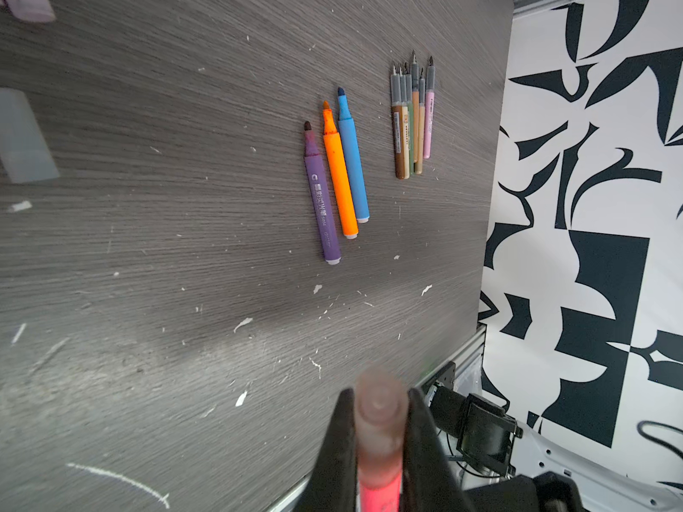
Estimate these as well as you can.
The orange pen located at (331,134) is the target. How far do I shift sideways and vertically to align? Left by 4 cm and up by 5 cm
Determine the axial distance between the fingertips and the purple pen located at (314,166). 19 cm
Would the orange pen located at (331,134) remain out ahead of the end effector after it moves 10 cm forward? Yep
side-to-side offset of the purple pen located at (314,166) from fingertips Left by 5 cm
